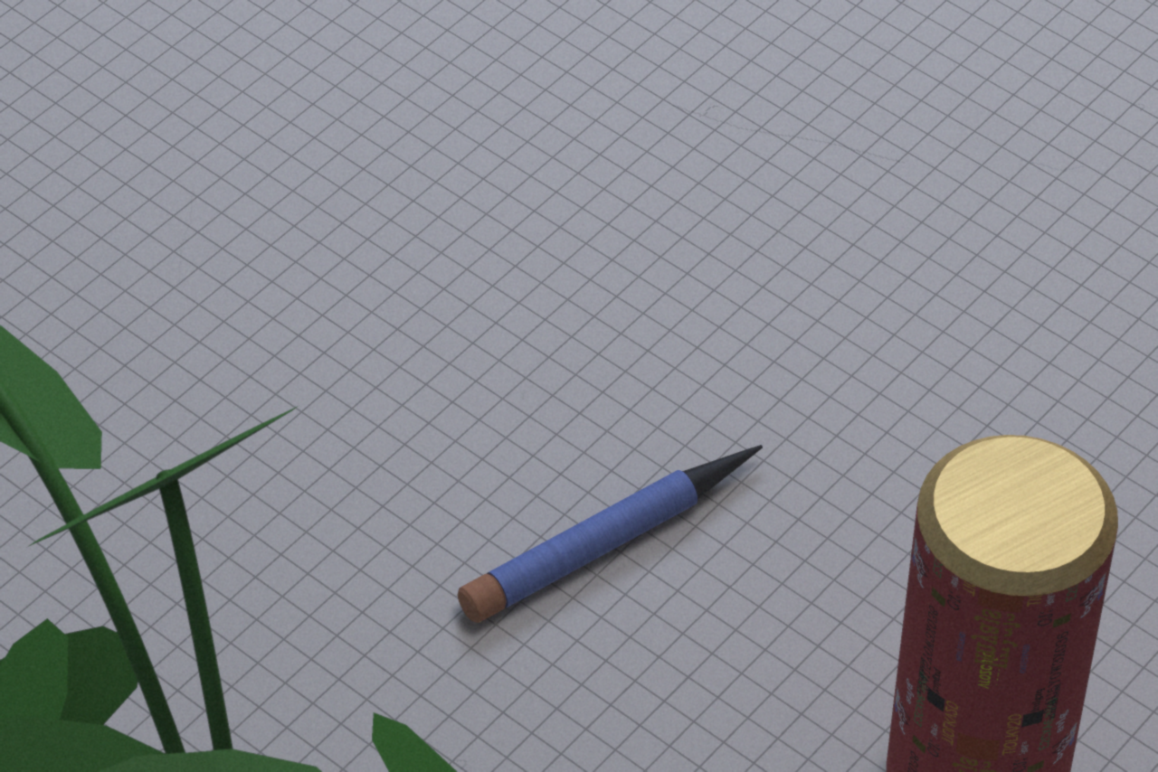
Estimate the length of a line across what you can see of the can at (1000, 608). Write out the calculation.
Real span ≈ 5.2 cm
Edge pixels: (905, 597), (1099, 620)
Span in pixels = √((1099 - 905)² + (620 - 597)²) = 195 px
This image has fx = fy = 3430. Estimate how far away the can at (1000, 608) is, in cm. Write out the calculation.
Distance from the camera = focal length × real span / span in pixels = 3430 × 5.2 / 195 = 91.5 cm
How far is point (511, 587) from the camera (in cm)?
103.9
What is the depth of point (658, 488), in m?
1.061
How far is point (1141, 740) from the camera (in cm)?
101.6
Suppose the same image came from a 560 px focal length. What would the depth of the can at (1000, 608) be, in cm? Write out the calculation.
Distance from the camera = focal length × real span / span in pixels = 560 × 5.2 / 195 = 14.9 cm
